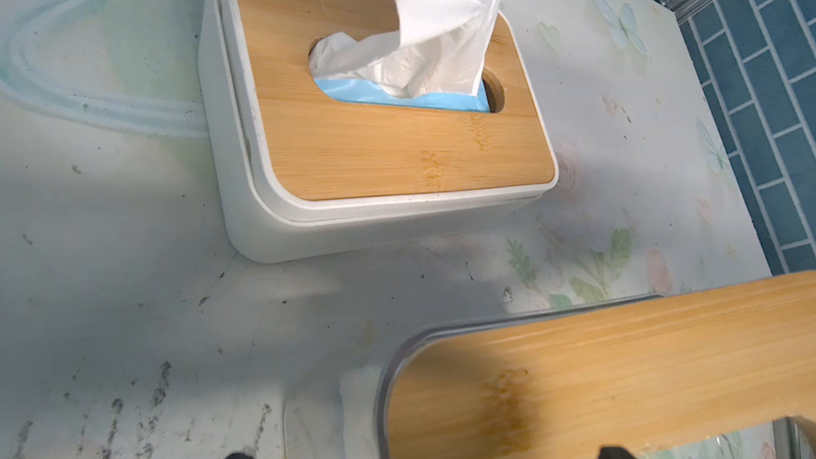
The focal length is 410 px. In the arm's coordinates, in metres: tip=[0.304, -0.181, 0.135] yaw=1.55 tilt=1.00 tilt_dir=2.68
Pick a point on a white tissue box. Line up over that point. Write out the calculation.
White tissue box: pixel (379, 141)
Where the gripper would land: (278, 432)
Offset right in the picture ≈ 0.009 m
Offset up in the picture ≈ 0.111 m
Picture right, in the arm's axes = (cos(yaw), sin(yaw)) = (cos(1.55), sin(1.55)) = (0.021, 1.000)
Picture up, in the arm's axes = (-sin(yaw), cos(yaw)) = (-1.000, 0.021)
Move = offset right × picture right + offset up × picture up = 0.009 × (0.021, 1.000) + 0.111 × (-1.000, 0.021) = (-0.111, 0.011) m
Goal = tip + move = (0.304, -0.181) + (-0.111, 0.011) = (0.193, -0.170) m
Distance to move = √((-0.111)² + 0.011²) = 0.112 m
Lined up before moving (within 0.02 m)? 0.112 ≥ 0.02, so no
